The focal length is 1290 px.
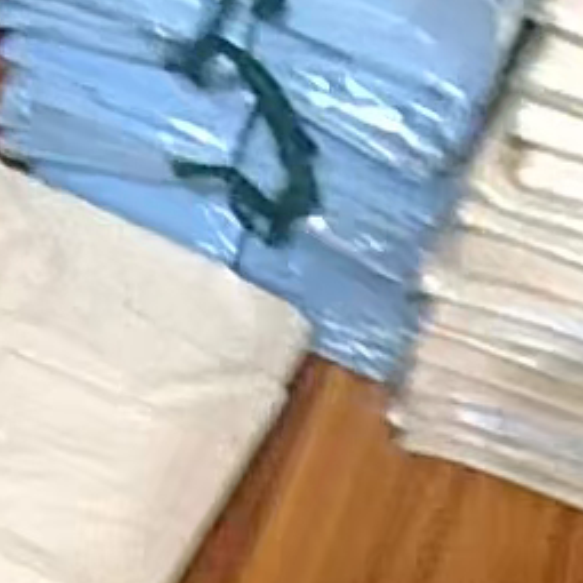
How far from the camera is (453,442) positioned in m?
0.690

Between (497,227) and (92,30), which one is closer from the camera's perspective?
(497,227)

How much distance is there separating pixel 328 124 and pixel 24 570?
0.251m

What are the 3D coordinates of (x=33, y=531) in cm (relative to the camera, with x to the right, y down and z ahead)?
(-11.4, 10.5, 56.7)

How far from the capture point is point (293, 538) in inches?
26.95

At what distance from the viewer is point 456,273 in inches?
24.07

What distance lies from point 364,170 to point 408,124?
34 mm

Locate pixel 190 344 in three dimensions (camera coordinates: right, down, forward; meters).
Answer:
(-0.050, 0.026, 0.645)

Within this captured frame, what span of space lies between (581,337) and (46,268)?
269 millimetres

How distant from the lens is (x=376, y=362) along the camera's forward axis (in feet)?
2.459

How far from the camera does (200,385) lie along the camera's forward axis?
63.5cm

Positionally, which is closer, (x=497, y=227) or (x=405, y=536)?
(x=497, y=227)

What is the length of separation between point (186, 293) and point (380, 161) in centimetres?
12.3

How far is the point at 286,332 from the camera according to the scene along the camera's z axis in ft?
2.235

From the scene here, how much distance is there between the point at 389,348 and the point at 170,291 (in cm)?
14.6

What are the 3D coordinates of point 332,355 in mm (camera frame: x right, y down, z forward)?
(24, 37, 756)

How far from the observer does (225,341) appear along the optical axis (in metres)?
0.655

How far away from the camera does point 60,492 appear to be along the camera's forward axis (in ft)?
1.893

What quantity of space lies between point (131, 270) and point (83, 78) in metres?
0.103

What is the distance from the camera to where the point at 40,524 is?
56.9 cm
